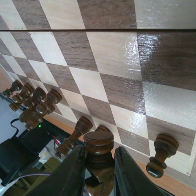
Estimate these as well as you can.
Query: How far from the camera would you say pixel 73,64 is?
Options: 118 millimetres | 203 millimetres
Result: 118 millimetres
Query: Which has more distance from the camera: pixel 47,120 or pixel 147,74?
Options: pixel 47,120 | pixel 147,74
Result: pixel 47,120
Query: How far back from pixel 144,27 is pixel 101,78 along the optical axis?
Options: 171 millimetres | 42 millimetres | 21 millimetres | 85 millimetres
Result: 42 millimetres
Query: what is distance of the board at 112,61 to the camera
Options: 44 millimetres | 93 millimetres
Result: 93 millimetres
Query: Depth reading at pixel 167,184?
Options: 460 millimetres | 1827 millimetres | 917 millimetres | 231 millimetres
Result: 231 millimetres
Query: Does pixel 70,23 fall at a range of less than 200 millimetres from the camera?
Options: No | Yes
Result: Yes
